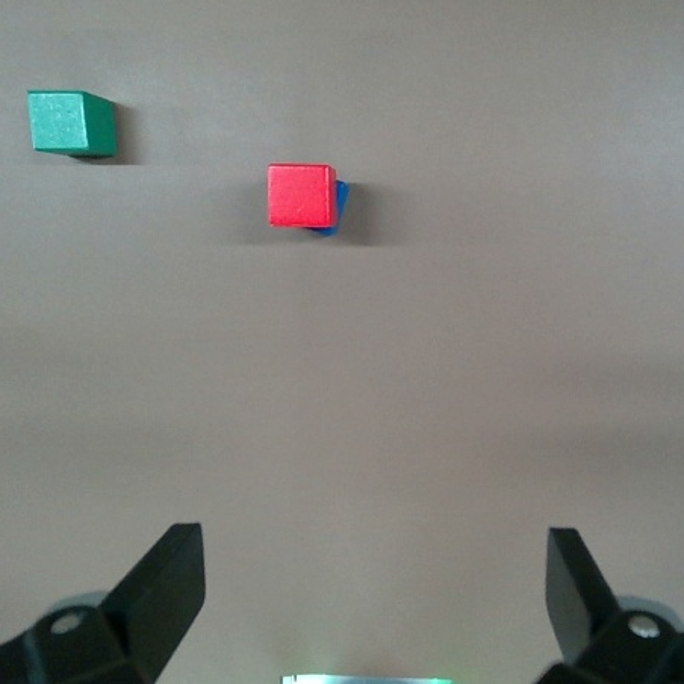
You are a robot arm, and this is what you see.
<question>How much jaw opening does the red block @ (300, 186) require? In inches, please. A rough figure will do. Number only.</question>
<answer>2</answer>
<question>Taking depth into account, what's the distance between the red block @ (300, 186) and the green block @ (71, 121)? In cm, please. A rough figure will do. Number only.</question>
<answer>21</answer>
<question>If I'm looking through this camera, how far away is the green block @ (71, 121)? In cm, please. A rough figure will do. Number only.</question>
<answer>50</answer>
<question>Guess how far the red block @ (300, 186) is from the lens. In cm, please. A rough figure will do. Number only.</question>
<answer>47</answer>
